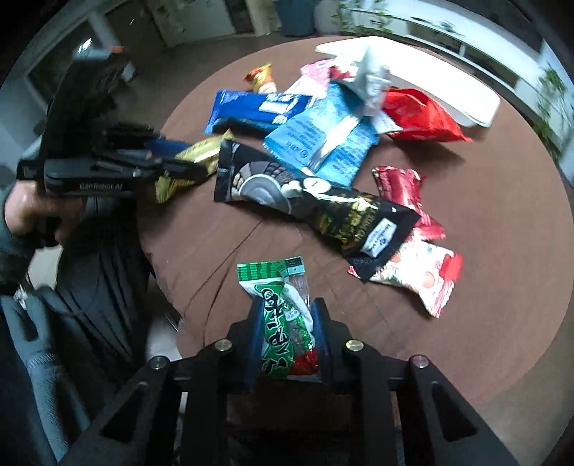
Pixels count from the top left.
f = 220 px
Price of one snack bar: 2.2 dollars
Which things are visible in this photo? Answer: The photo shows a round brown table with assorted colourful wrappers, a white tray-like object, dark gripper jaws and a hand holding a black device.
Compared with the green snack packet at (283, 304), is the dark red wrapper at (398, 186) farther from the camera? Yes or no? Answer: yes
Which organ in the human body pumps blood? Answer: The heart
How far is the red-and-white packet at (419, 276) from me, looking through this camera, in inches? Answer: around 4.4 inches
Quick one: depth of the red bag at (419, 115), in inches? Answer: around 4.9 inches
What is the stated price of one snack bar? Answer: 2.2 dollars
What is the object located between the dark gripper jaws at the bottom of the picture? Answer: A green, white and red wrapper
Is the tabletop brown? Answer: Yes, it is brown.
